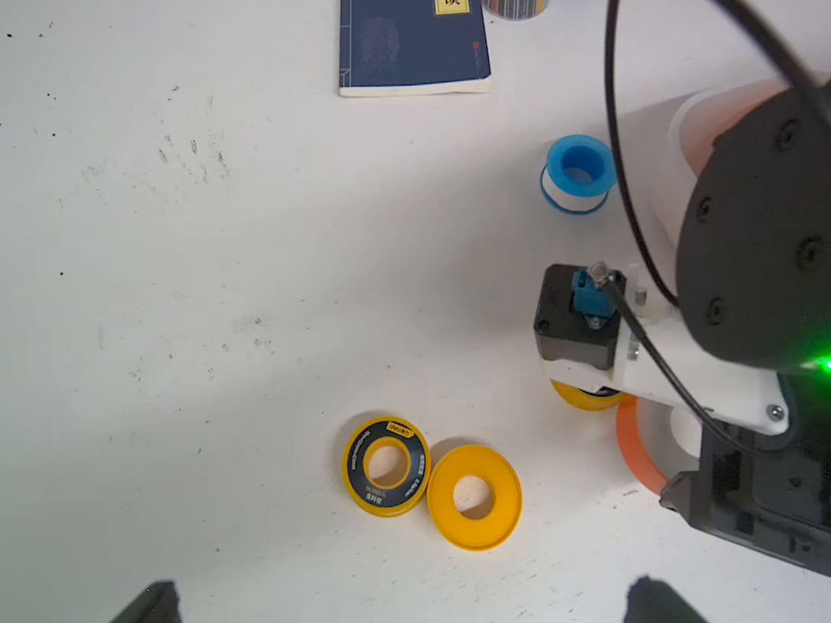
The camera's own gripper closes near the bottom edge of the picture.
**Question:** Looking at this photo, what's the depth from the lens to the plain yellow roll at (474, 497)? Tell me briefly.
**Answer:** I'd say 0.321 m.

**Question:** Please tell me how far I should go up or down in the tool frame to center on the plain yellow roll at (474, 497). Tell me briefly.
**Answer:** The gripper should go 0.151 m down.

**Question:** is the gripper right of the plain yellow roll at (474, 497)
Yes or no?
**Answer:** no

